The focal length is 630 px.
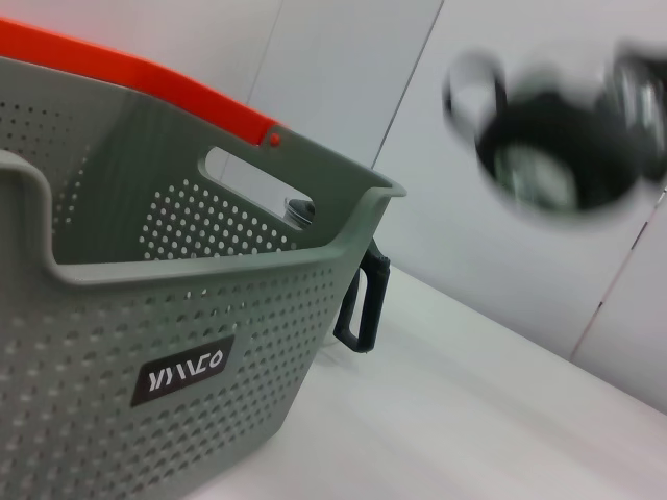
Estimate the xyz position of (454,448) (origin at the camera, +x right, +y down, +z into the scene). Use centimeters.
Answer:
(10.5, 16.0, 52.6)

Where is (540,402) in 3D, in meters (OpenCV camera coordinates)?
(0.232, 0.162, 0.695)

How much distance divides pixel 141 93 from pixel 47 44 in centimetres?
8.2

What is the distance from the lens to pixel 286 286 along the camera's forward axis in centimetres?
32.3

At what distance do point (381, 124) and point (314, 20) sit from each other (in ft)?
0.667

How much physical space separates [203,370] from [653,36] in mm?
763

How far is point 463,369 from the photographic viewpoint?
0.699 meters

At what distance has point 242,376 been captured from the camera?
1.086 feet

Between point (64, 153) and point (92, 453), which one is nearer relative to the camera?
point (92, 453)

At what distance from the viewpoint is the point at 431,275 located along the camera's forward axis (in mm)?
974

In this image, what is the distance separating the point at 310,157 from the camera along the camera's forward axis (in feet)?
1.481

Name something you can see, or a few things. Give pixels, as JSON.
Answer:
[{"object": "glass cup", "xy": [542, 167]}]

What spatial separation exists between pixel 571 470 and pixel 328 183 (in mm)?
353

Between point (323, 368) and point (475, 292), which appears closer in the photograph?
point (323, 368)

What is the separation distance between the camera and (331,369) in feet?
1.872

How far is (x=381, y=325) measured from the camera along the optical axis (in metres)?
0.723

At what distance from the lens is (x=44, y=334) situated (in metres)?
0.207

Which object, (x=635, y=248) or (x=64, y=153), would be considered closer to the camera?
(x=64, y=153)
